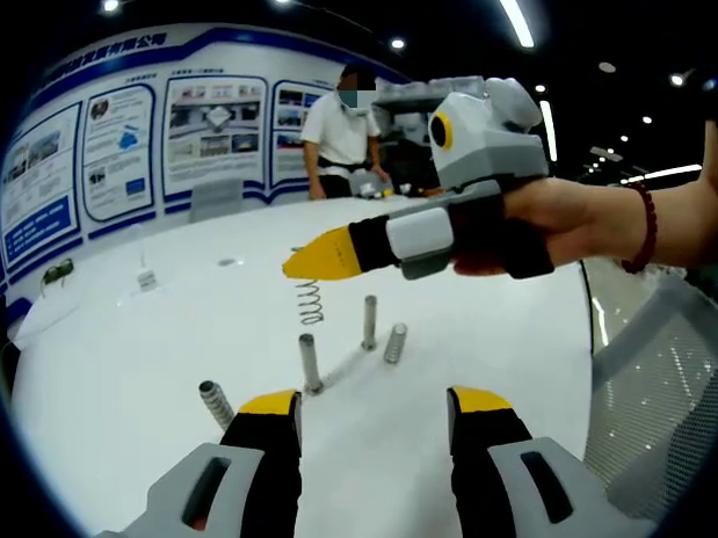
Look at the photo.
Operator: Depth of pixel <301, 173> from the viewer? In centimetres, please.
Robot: Looks like 235.9 centimetres.
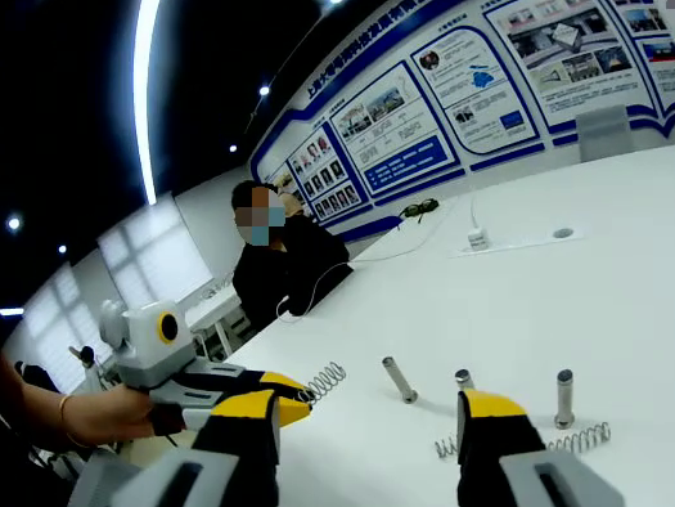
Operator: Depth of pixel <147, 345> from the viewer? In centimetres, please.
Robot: Looks like 16.6 centimetres.
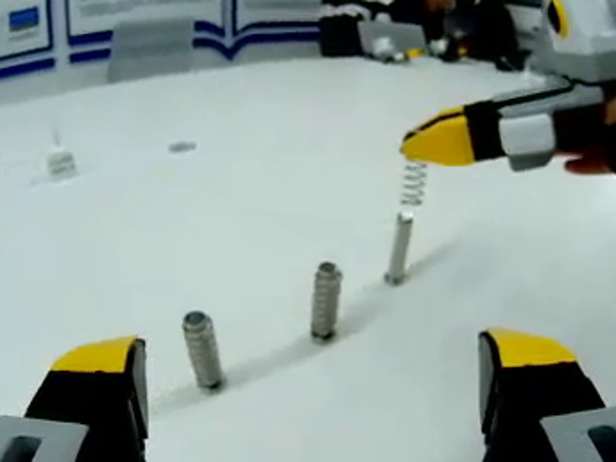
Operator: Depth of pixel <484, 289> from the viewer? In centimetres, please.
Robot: Looks like 28.0 centimetres.
